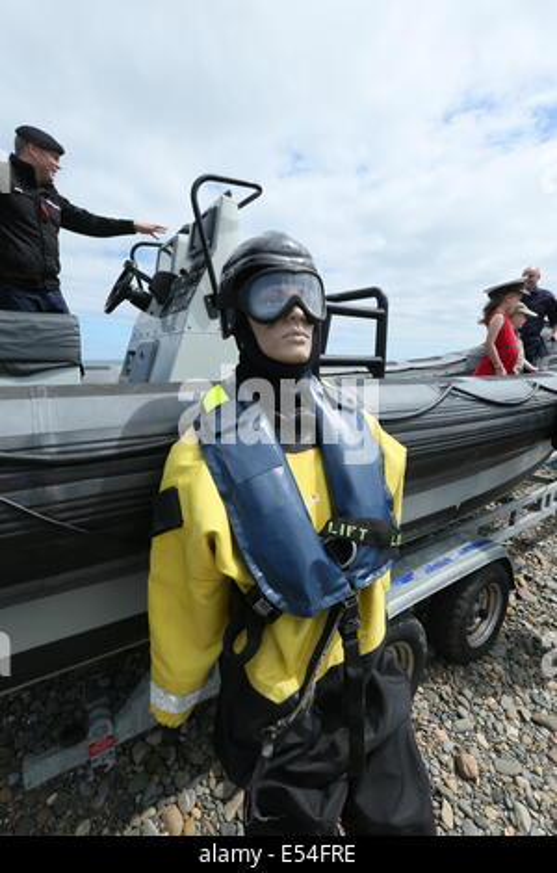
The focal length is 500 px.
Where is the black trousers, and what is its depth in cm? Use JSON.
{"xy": [325, 764], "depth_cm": 107.7}
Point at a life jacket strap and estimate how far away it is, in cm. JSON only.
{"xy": [353, 688], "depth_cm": 109.0}
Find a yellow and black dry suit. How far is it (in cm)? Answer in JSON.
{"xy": [279, 652], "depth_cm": 104.9}
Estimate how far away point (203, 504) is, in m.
0.960
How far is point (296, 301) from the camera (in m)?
1.085
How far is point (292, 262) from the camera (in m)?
1.098
